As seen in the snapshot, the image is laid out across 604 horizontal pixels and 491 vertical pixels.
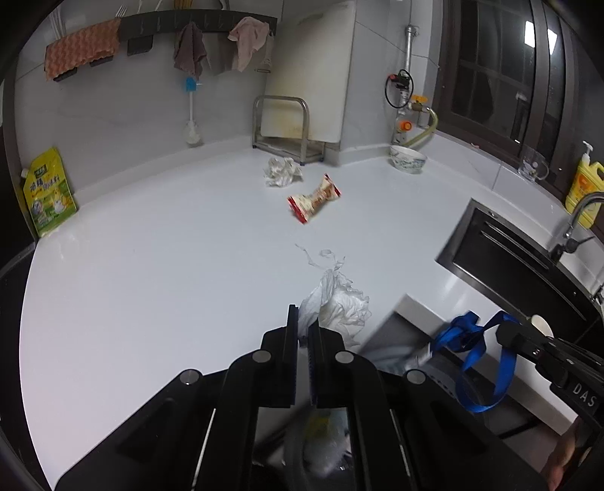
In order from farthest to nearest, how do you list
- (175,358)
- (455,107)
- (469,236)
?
(455,107) > (469,236) > (175,358)

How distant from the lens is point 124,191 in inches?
16.20

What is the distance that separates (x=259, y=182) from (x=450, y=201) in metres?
0.47

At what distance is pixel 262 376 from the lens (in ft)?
0.24

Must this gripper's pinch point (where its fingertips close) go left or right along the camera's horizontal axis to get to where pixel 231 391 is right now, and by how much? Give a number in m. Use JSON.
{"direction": "left", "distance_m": 0.021}

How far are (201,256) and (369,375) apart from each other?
0.842ft

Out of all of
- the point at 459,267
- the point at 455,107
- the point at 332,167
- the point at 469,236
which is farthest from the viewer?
the point at 455,107

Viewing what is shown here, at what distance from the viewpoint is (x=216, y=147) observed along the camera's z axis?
1.887 ft

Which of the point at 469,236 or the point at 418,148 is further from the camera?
the point at 418,148

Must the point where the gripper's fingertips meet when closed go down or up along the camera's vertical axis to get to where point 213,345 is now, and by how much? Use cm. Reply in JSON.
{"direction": "down", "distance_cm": 4.9}

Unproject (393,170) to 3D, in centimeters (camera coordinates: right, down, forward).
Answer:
(26.6, -23.9, 60.5)

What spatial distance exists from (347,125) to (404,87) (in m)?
0.29

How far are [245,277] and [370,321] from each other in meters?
0.14

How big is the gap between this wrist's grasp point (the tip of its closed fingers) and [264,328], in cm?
9.2

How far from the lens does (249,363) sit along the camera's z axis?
7.5 centimetres

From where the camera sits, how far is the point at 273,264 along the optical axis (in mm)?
275

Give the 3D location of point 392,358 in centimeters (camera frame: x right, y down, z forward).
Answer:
(11.6, 13.6, 26.1)

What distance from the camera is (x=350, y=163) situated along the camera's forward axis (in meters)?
0.60

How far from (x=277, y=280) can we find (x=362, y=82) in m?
0.55

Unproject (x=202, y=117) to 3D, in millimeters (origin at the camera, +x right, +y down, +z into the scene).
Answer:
(-264, -360, 496)

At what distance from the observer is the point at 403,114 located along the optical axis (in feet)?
1.99

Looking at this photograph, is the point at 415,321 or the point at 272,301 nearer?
the point at 272,301

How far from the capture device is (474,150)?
538 millimetres

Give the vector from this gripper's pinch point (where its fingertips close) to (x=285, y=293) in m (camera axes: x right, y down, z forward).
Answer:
(-0.017, 0.008, 0.112)

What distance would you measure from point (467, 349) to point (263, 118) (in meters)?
0.69

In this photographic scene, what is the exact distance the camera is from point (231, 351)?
0.18 m
